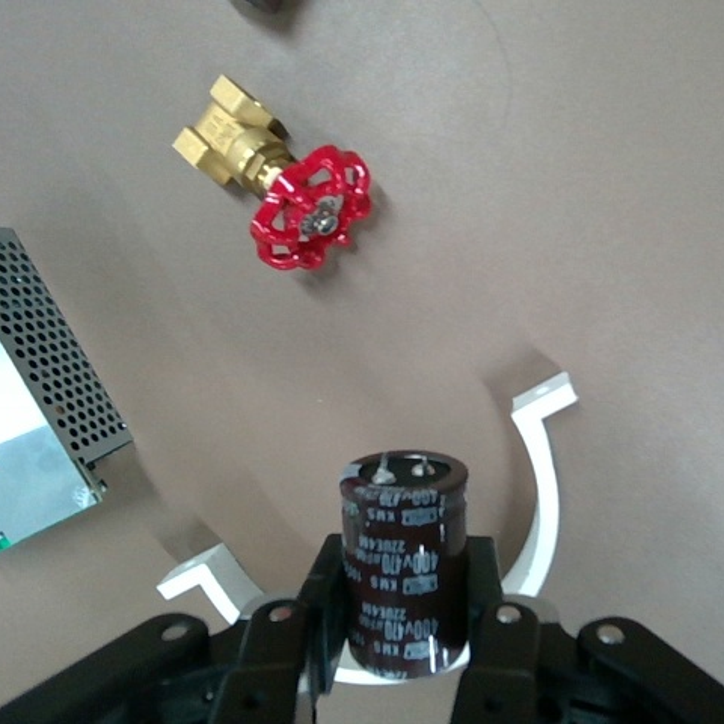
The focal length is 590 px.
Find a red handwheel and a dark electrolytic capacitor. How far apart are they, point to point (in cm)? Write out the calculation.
Red handwheel: at (293, 189), depth ≈ 19.6 cm
Dark electrolytic capacitor: at (400, 557), depth ≈ 12.6 cm
Gap in the image plane ≈ 10.9 cm
Depth gap = 19.6 - 12.6 = 7.0 cm
Total distance = sqrt(gap in the image plane^2 + depth gap^2) = sqrt(10.9^2 + 7.0^2) = 13.0 cm
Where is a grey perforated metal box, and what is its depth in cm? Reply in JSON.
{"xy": [26, 408], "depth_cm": 22.8}
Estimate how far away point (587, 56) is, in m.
0.22
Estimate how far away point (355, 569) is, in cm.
13.2
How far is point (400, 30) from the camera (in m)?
0.23
